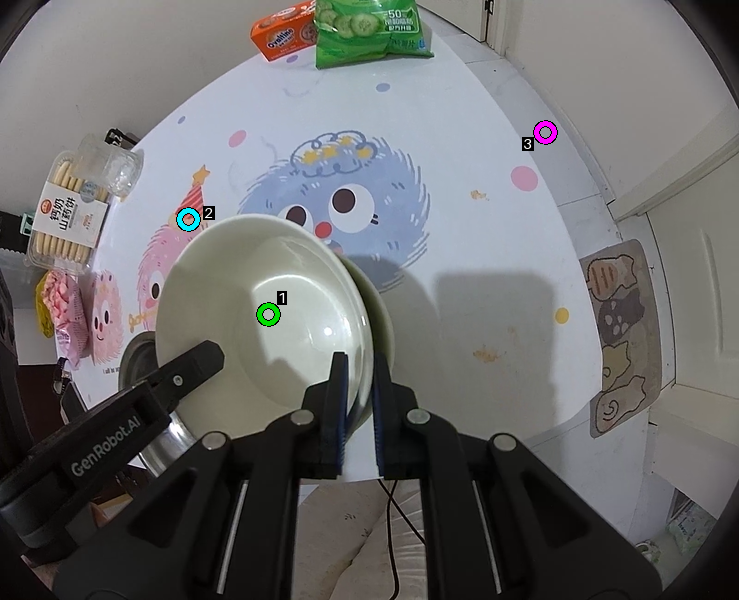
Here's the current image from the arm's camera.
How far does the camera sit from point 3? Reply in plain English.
It's about 31.9 inches away.
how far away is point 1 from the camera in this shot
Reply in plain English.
Estimated at 6.1 inches.
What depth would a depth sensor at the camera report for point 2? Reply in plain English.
Around 11.0 inches.
